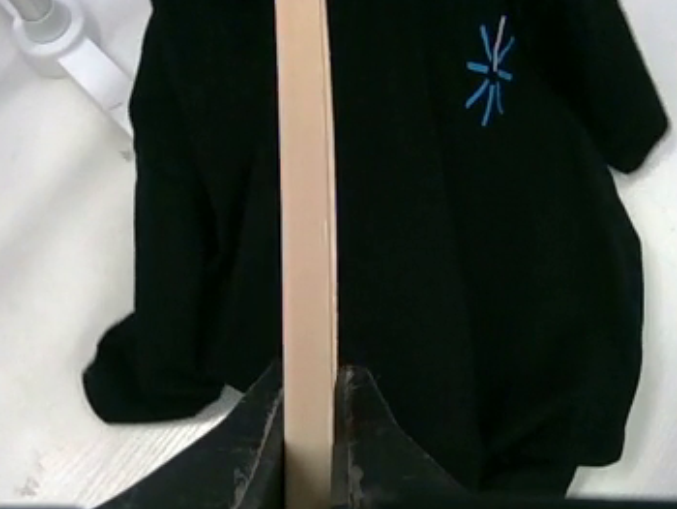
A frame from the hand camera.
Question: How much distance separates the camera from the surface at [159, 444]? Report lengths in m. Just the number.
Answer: 0.470

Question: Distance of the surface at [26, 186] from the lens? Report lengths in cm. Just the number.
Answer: 54.3

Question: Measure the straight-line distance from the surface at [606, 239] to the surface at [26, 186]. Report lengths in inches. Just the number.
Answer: 15.6

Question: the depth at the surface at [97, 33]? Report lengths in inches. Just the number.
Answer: 22.9

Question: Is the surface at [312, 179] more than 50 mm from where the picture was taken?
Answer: yep

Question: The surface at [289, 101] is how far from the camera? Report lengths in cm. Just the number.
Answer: 11.4

